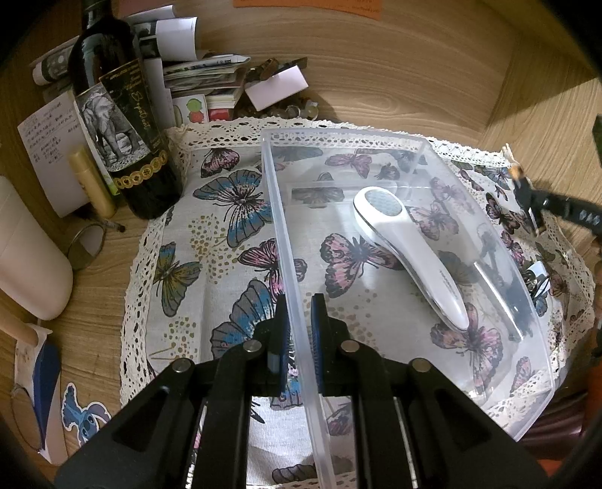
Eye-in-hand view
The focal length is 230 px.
camera depth of the butterfly-print cloth at (210,233): 7.7 inches.
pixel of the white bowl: Can't see any white bowl.
camera-nearest of the point at (203,184) and the point at (390,135): The point at (390,135).
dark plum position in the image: No dark plum visible.
